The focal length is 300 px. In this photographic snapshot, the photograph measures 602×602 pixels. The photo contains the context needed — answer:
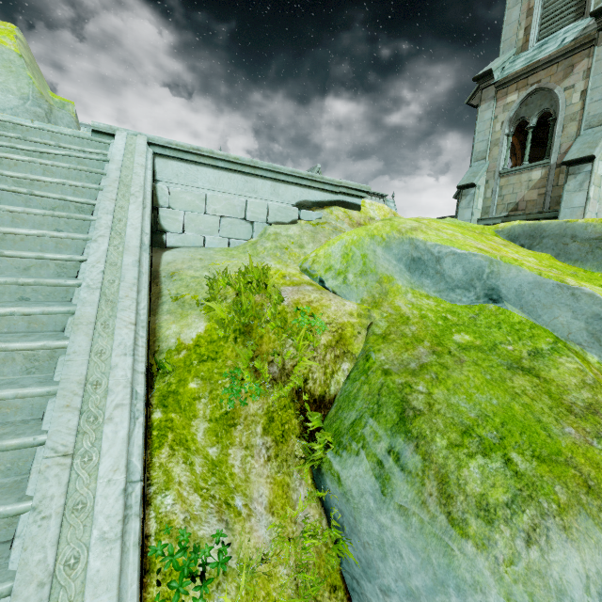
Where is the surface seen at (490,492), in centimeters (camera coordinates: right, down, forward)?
(159, 161, 253)

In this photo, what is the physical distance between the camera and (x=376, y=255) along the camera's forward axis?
5309 millimetres

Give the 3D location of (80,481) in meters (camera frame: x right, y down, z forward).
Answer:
(-1.45, 1.19, 1.98)

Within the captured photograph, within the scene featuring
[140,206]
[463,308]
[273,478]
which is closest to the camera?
[273,478]

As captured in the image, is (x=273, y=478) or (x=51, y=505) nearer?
(x=51, y=505)

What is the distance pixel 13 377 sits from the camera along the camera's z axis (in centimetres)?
247

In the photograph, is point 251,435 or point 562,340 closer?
point 251,435

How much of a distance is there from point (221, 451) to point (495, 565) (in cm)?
245

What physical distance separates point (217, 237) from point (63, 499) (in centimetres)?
497

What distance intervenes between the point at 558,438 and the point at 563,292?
92.7 inches

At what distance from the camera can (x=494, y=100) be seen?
532 inches

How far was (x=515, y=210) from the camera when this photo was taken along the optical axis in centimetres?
1270

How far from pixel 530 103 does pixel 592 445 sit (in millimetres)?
14977

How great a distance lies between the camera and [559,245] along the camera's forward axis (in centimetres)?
663

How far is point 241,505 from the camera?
2.88 meters

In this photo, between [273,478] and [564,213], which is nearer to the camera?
[273,478]

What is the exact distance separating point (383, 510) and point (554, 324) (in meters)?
3.63

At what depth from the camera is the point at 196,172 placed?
625 centimetres

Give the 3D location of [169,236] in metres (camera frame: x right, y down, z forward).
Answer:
(-2.54, -1.25, 5.83)

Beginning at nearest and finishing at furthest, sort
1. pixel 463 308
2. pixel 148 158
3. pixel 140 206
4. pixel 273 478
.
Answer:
pixel 273 478
pixel 140 206
pixel 463 308
pixel 148 158

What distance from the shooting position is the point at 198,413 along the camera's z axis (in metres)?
3.17

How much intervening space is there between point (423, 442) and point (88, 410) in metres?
2.89

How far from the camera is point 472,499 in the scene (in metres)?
2.52
